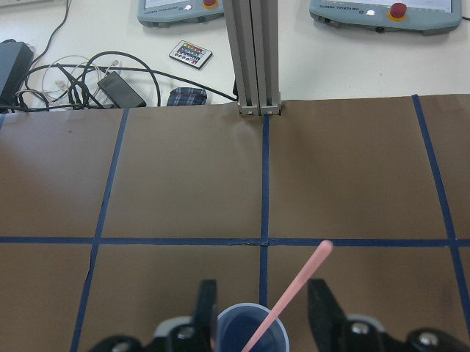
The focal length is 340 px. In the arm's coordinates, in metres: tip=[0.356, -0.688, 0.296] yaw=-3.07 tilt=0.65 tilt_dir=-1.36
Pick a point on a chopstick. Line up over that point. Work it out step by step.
Chopstick: pixel (294, 290)
Going straight down, the gripper lands at: (274, 339)
Gap right in the image ≈ 0.018 m
Gap up in the image ≈ 0.017 m
Image right, in the arm's axes = (cos(yaw), sin(yaw)) = (cos(-3.07), sin(-3.07)) = (-0.997, -0.072)
Image up, in the arm's axes = (-sin(yaw), cos(yaw)) = (0.072, -0.997)
Move = gap right * image right + gap up * image up = 0.018 * (-0.997, -0.072) + 0.017 * (0.072, -0.997) = (-0.017, -0.018) m
Goal = tip + move = (0.356, -0.688) + (-0.017, -0.018) = (0.339, -0.706) m
Length of the move = sqrt((-0.017)^2 + (-0.018)^2) = 0.025 m
Lined up before the move (within 0.02 m)? 0.025 >= 0.02, so no
